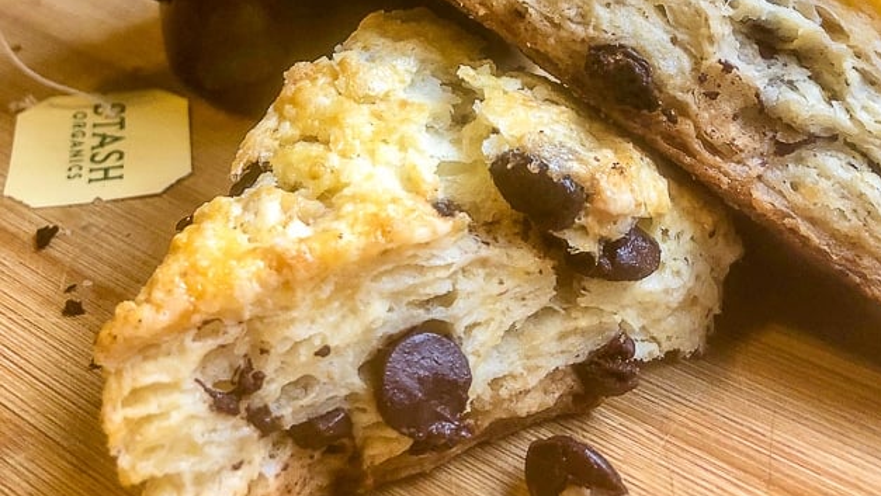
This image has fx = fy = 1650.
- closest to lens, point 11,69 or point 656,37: point 656,37
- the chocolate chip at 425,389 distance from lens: 9.1 inches
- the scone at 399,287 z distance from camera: 9.1 inches
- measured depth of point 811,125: 9.8 inches
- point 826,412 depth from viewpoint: 9.9 inches
